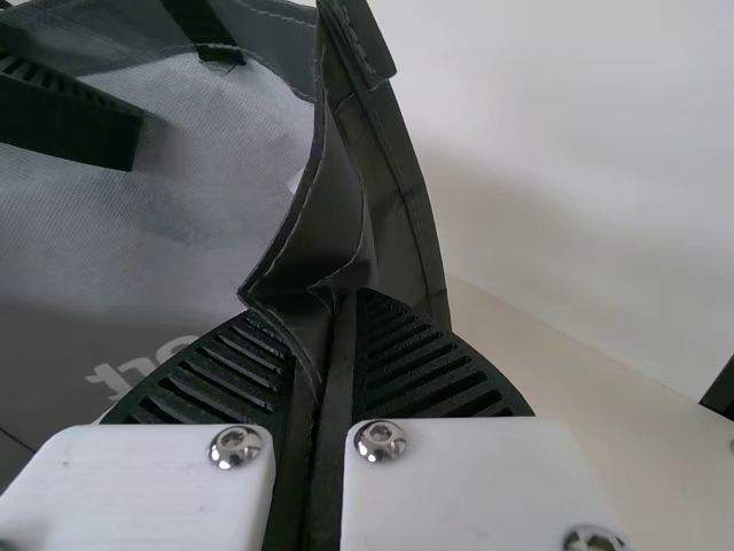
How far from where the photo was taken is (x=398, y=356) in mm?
94

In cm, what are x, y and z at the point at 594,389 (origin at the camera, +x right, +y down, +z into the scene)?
(20.3, 10.3, 40.0)

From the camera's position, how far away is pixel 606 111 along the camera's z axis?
26.8 cm

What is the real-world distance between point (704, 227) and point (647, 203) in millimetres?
34

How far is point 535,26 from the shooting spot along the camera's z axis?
0.869ft

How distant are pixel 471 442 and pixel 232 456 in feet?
0.11

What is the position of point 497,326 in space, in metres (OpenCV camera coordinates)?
(0.133, 0.053, 0.463)

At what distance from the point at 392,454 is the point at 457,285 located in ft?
1.49

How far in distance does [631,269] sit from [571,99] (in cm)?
13.5

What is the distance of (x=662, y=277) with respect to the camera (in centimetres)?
31.6

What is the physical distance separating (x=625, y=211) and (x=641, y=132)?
2.38 inches

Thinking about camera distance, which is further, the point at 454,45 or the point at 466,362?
the point at 454,45

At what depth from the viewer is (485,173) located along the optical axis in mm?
372

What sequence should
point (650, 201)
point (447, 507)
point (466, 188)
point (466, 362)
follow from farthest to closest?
point (466, 188) > point (650, 201) > point (466, 362) > point (447, 507)

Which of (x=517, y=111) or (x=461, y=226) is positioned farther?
(x=461, y=226)

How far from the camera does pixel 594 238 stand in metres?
0.34

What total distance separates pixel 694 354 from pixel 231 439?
38.9 cm

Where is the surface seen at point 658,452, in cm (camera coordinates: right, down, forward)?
(23.3, 14.3, 35.7)

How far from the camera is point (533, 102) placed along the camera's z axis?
300 mm

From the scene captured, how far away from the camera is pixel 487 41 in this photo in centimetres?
29.4

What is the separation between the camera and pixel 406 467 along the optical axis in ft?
0.20

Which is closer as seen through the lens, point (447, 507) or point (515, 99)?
point (447, 507)

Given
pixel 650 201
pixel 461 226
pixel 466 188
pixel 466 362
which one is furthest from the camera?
pixel 461 226
